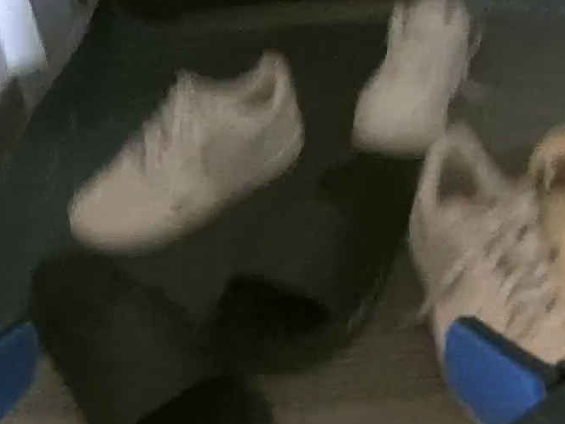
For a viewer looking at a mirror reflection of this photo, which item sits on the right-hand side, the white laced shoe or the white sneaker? the white sneaker
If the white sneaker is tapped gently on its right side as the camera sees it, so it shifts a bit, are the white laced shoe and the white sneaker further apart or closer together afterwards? further apart
